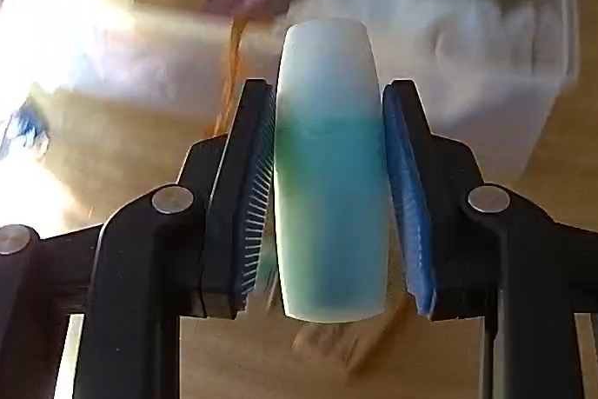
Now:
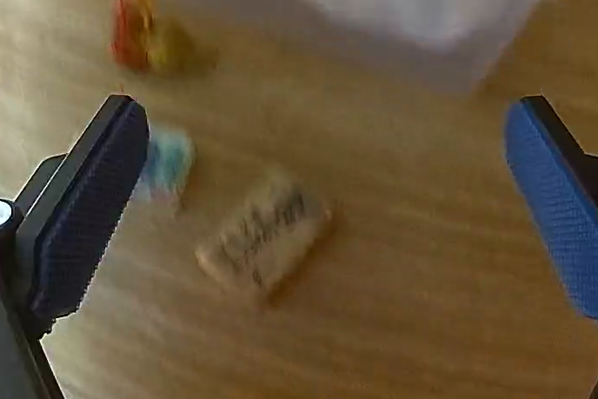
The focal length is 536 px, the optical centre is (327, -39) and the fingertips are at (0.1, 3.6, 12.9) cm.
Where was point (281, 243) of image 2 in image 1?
[361, 327]
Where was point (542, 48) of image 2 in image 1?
[580, 120]
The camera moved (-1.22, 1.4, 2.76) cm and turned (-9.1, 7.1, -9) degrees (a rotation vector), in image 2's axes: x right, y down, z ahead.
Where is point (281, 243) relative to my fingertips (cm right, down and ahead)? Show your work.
In image 1: (361, 327)
Lens distortion: too large to triangulate
Depth by eye ≈ 15.0 cm
Right of the camera ≈ -1.4 cm
Down from the camera ≈ 8.8 cm
Offset = (right, down, depth) − fingertips = (-1.4, 8.8, 15.0) − (0.1, 3.6, 12.9) = (-1.5, 5.2, 2.1) cm
Is that point where the fingertips would close? no
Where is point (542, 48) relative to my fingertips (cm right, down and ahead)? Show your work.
In image 1: (580, 120)
Lens distortion: too large to triangulate
Depth by eye ≈ 21.0 cm
Right of the camera ≈ 9.1 cm
Down from the camera ≈ 3.6 cm
Offset = (right, down, depth) − fingertips = (9.1, 3.6, 21.0) − (0.1, 3.6, 12.9) = (9.0, 0.0, 8.1) cm
Is that point where the fingertips would close? no
